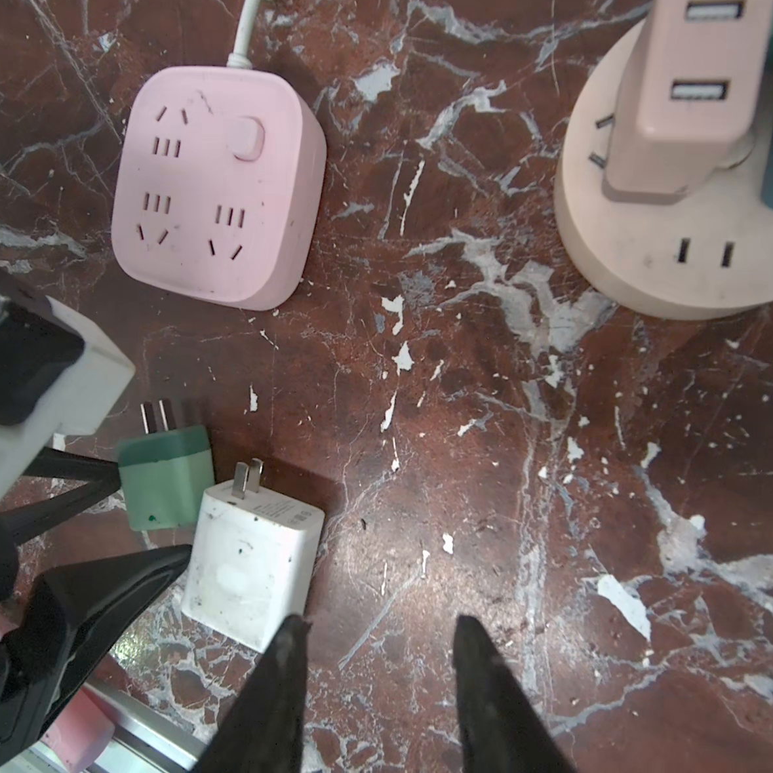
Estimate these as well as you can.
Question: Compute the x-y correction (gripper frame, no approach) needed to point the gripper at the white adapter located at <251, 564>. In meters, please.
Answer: 0.05 to the left and 0.07 down

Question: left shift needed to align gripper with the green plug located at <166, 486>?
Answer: yes

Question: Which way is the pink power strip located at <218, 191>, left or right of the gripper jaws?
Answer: left

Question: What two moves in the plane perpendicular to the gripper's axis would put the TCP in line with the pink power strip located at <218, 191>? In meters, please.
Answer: 0.07 to the left and 0.07 up

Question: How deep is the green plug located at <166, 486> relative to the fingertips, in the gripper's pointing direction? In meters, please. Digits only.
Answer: 0.11

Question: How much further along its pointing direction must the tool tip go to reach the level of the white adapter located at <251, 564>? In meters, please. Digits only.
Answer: 0.08

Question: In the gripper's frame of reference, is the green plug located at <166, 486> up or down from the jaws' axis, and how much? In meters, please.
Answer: 0.05 down

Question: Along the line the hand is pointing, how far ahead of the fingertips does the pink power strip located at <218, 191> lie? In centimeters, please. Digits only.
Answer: 16

